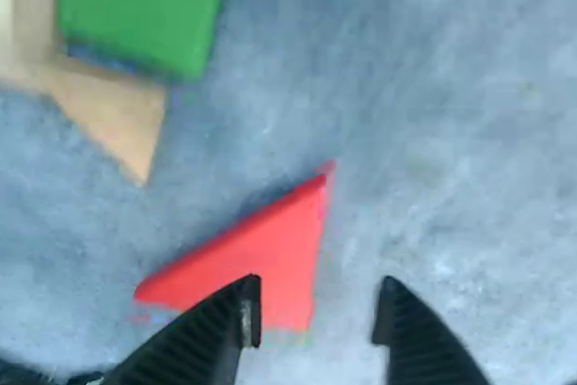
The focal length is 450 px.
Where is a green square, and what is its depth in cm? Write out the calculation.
Location: (144, 14)
Opposite edges: (60, 21), (214, 21)
Apparent size = 214 - 60 = 154 px
Real size ≈ 3.9 cm
Depth = focal length * real size / apparent size = 450 * 3.9 / 154 = 11.4 cm
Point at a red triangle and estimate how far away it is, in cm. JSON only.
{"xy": [273, 246], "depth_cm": 15.0}
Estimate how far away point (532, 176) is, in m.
0.124
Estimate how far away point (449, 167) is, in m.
0.125
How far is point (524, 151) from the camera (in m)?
0.120
